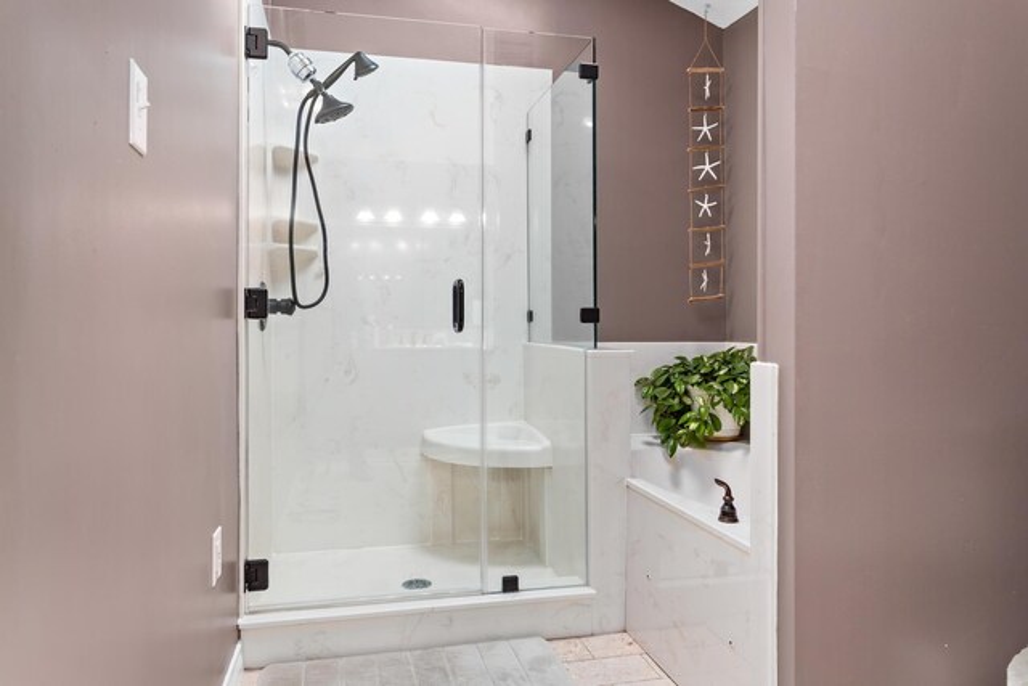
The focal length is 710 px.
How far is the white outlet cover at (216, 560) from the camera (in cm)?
184.9
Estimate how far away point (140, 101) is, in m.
1.12
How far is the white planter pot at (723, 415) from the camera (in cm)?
270.7
